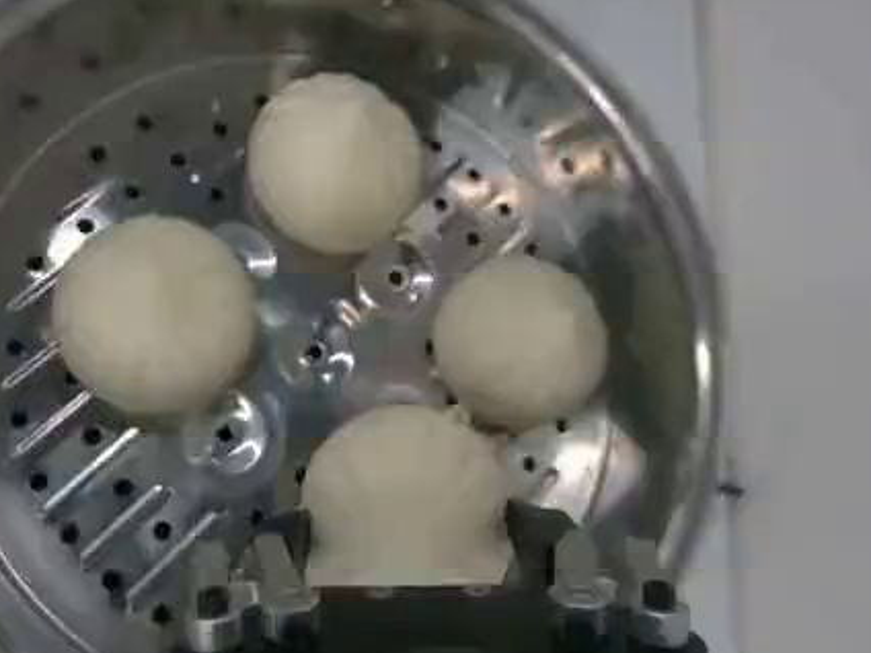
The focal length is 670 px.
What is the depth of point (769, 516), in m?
0.449
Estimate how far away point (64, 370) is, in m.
0.262
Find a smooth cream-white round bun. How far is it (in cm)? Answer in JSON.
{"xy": [331, 138], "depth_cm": 25.6}
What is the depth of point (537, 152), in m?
0.297
